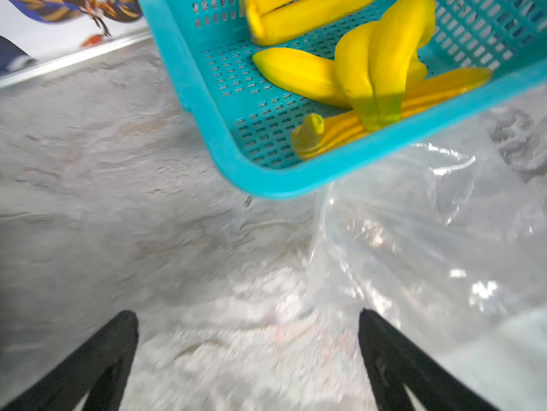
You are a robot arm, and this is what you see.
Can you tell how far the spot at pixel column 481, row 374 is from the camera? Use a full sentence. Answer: Seen from the camera, the spot at pixel column 481, row 374 lies at a depth of 20.2cm.
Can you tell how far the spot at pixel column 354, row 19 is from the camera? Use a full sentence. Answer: Seen from the camera, the spot at pixel column 354, row 19 lies at a depth of 28.7cm.
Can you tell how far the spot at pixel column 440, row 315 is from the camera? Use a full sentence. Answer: Seen from the camera, the spot at pixel column 440, row 315 lies at a depth of 21.1cm.
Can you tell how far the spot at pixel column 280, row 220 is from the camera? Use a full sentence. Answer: Seen from the camera, the spot at pixel column 280, row 220 lies at a depth of 21.1cm.
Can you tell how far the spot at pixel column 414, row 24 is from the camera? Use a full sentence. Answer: Seen from the camera, the spot at pixel column 414, row 24 lies at a depth of 17.0cm.
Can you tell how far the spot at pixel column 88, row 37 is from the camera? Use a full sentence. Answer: Seen from the camera, the spot at pixel column 88, row 37 lies at a depth of 24.3cm.
